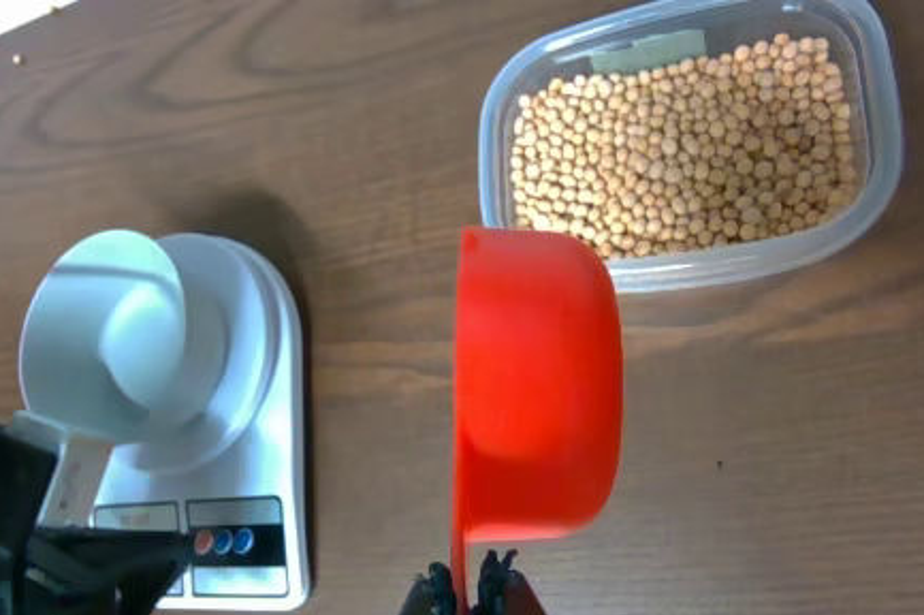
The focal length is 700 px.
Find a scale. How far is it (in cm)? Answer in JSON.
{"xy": [203, 374], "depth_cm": 36.5}
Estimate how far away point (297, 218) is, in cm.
43.1
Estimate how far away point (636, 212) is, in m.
0.295
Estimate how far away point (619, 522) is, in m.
0.331
